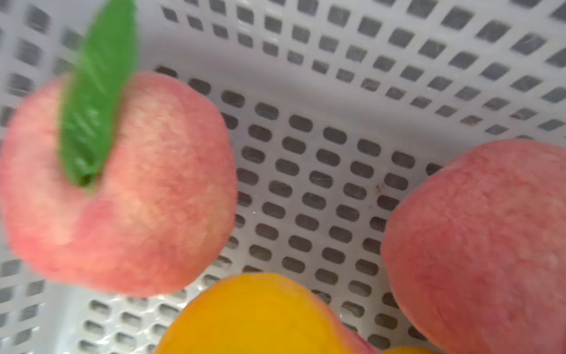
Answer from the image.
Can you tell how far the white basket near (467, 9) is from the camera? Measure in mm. I'd estimate 104 millimeters.
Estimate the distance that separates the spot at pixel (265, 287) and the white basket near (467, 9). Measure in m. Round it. I get 0.09 meters.
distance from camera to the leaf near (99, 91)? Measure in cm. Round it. About 9 centimeters.
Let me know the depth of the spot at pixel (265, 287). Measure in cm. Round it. 9 centimeters or so.
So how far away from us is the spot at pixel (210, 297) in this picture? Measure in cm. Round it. 9 centimeters from the camera.
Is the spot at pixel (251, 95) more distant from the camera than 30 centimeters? no
